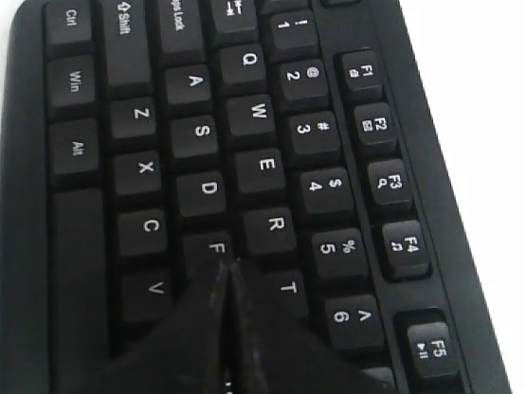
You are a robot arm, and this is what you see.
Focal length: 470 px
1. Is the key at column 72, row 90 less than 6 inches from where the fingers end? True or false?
True.
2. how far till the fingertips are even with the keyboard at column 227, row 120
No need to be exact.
About 2 inches.
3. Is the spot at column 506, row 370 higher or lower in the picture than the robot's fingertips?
Lower.
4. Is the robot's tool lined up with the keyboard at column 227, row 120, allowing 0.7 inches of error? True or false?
False.
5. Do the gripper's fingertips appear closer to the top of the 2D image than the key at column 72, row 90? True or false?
False.
